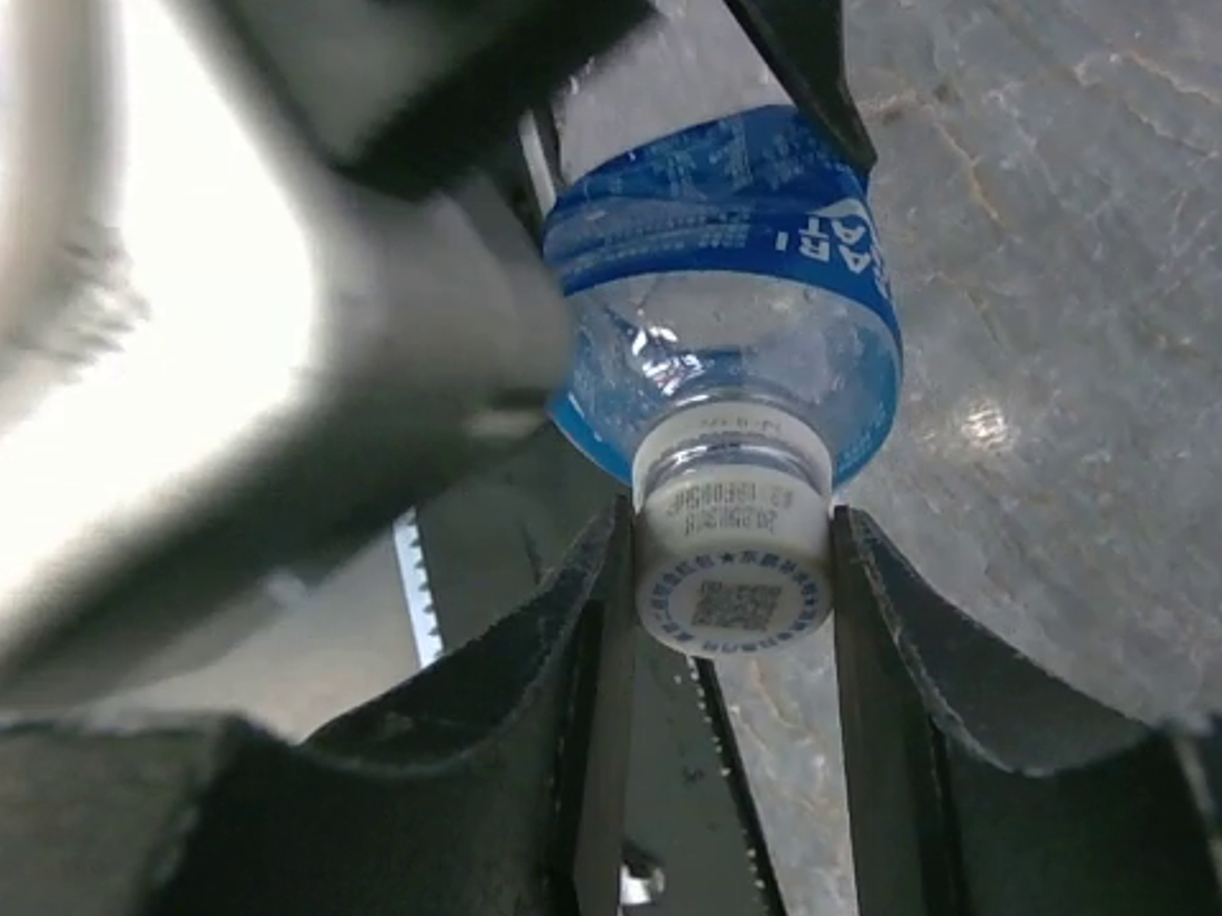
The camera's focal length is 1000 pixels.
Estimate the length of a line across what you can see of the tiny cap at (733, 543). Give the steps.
True size ≈ 3.7 cm
Endpoints: (733, 404), (733, 654)
Size in the image = 654 − 404 = 250 px
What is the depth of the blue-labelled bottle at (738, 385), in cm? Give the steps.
True size ≈ 6.1 cm
Endpoints: (559, 425), (900, 349)
Size in the image = √((900 − 559)² + (425 − 349)²) = 349 px
Depth = focal length × true size ÷ size in the image = 1000 × 6.1 ÷ 349 = 17.5 cm
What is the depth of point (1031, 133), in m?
0.442
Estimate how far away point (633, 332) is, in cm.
16.7
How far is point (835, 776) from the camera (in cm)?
39.7
